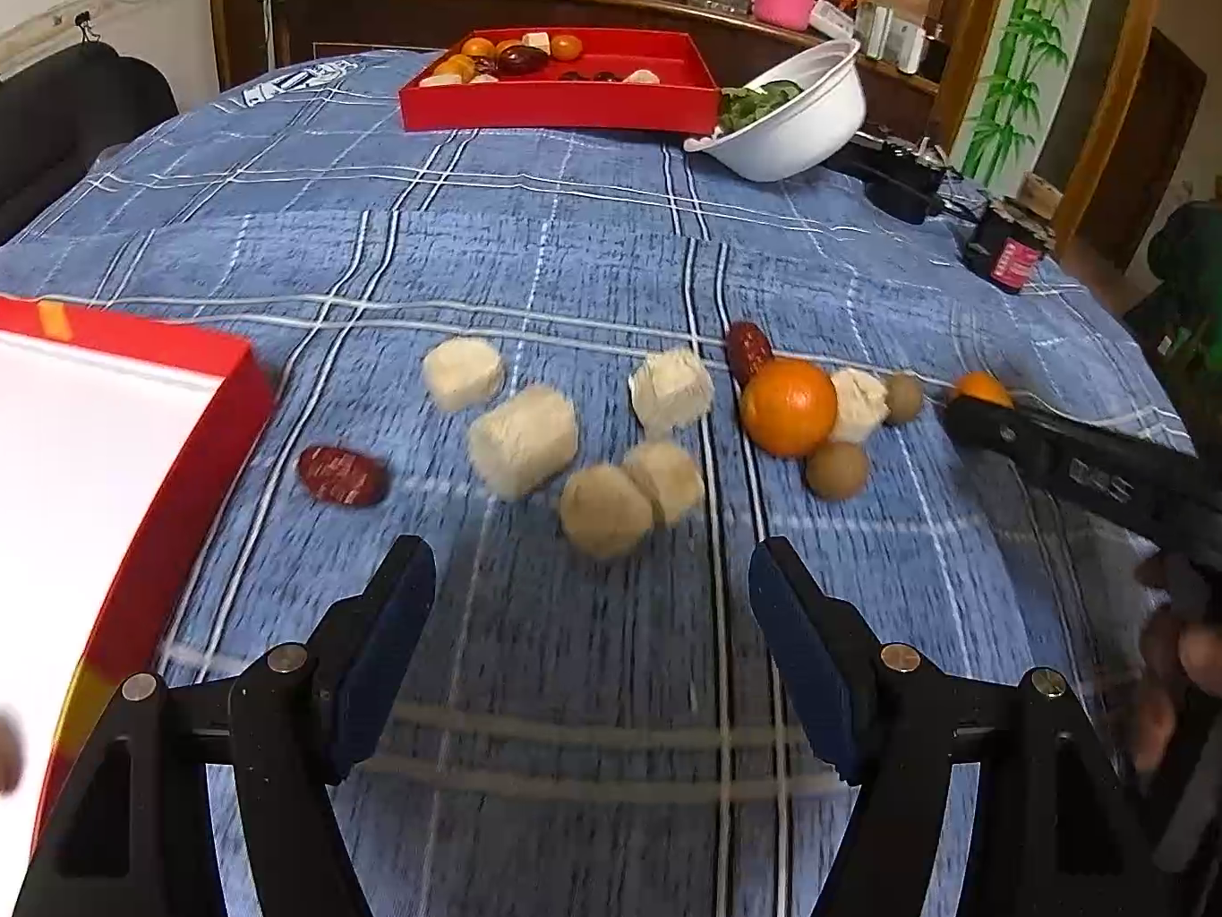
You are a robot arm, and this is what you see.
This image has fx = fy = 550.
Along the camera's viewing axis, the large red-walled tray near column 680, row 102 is 0.342 meters out.
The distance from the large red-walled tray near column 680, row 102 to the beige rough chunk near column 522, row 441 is 0.305 meters.
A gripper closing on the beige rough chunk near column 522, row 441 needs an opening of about 0.034 meters.
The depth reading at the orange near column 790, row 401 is 0.170 meters.
